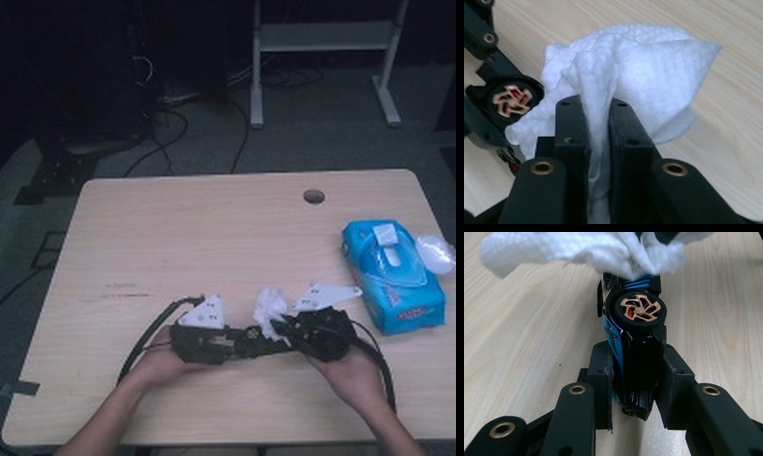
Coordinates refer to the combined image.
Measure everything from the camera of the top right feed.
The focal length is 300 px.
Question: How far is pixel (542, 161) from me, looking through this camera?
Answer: 2.7 in

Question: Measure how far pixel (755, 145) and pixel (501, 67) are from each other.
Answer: 6.3 in

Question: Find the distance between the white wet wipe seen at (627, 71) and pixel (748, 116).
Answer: 5.4 in

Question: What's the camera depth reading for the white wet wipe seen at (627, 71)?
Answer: 4.2 in

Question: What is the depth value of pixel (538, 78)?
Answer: 8.3 in

